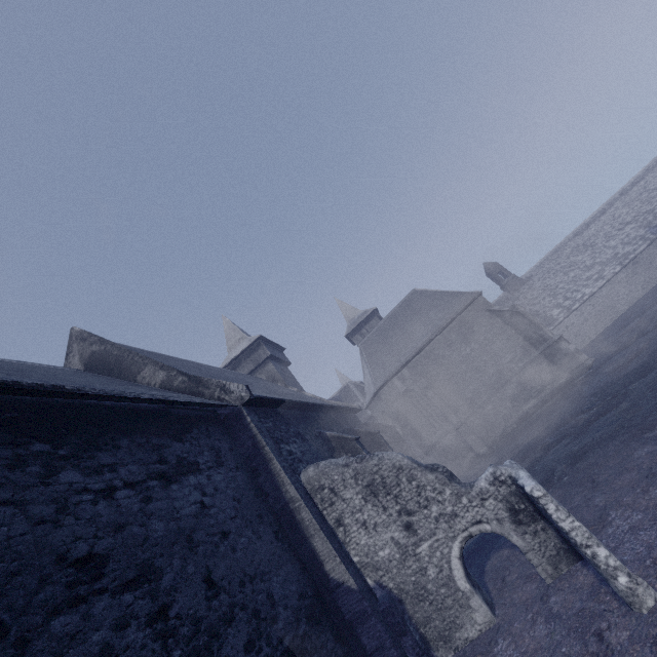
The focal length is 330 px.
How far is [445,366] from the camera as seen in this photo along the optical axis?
2286cm

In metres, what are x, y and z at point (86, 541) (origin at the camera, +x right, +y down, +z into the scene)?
(-3.02, 2.66, 4.11)

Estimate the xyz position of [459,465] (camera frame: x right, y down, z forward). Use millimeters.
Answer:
(8566, 8970, 21500)

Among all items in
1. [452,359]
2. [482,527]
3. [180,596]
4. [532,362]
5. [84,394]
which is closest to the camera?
[180,596]

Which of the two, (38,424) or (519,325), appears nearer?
(38,424)

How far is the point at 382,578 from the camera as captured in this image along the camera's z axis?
732cm

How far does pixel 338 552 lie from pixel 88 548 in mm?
5087

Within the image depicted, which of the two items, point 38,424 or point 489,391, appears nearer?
point 38,424

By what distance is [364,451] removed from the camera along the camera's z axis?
1168cm

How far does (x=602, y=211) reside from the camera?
3753 cm

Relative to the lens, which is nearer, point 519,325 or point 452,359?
point 519,325

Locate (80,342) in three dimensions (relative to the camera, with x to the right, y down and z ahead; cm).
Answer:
(-870, 49, 1153)

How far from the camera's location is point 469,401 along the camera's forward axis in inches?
862

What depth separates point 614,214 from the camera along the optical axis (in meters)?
35.9

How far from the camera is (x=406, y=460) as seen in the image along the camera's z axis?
7641 mm

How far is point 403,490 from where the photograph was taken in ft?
24.6

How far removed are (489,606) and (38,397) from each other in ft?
30.1

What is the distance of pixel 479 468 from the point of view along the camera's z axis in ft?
62.5

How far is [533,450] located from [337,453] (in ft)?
29.6

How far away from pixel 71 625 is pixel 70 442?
2.34 metres

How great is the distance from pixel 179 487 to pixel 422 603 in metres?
5.64

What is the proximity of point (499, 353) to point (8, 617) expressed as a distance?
23303 mm

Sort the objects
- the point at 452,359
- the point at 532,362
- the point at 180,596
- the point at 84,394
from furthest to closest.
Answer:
1. the point at 452,359
2. the point at 532,362
3. the point at 84,394
4. the point at 180,596
